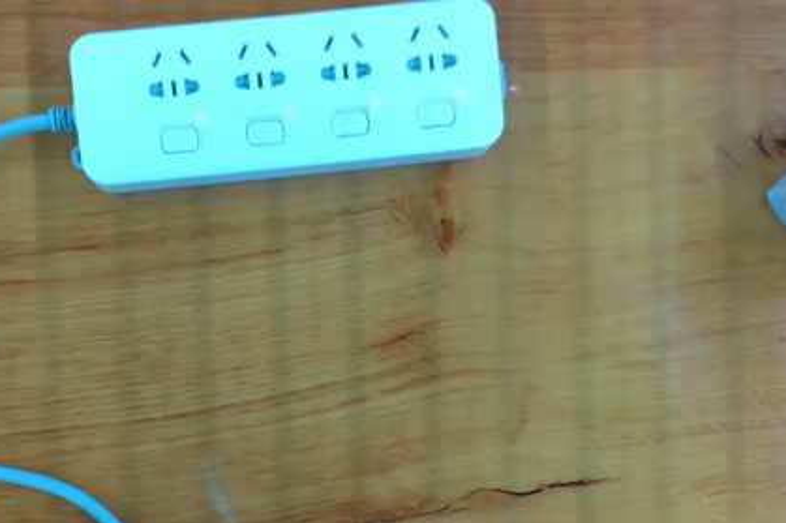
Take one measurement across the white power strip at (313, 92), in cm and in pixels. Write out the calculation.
Real size: about 20.8 cm
Endpoints: (75, 116), (501, 74)
Apparent size = sqrt((501 - 75)^2 + (116 - 74)^2) = 428 px
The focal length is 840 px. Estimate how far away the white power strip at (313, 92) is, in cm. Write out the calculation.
Distance = focal length * real size / apparent size = 840 * 20.8 / 428 = 40.8 cm
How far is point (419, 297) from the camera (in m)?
0.446
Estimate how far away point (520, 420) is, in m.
0.448
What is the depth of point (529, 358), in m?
0.447
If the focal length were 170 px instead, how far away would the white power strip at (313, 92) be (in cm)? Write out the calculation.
Distance = focal length * real size / apparent size = 170 * 20.8 / 428 = 8.3 cm
